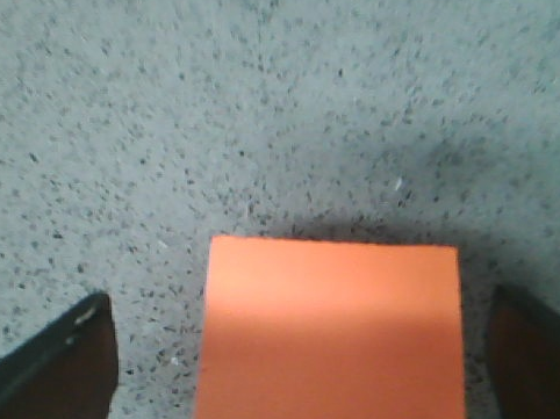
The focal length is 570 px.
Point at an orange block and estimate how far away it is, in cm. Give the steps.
Pixel: (331, 352)
Endpoints: (202, 352), (461, 352)
Apparent size = 461 - 202 = 259 px
Physical size ~ 6.0 cm
Distance = focal length * physical size / apparent size = 570 * 6.0 / 259 = 13.2 cm
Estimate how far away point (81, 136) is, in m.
0.209
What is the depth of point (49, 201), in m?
0.202
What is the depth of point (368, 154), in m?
0.212
